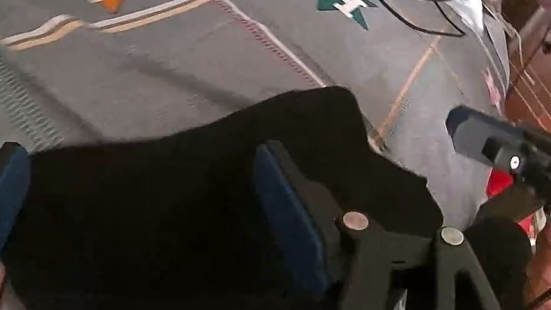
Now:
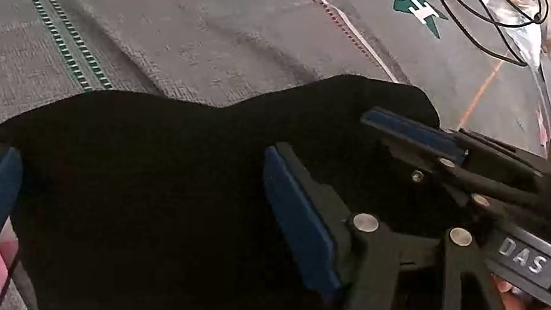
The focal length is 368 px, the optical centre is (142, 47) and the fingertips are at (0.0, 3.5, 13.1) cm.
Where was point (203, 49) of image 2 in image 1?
[133, 90]
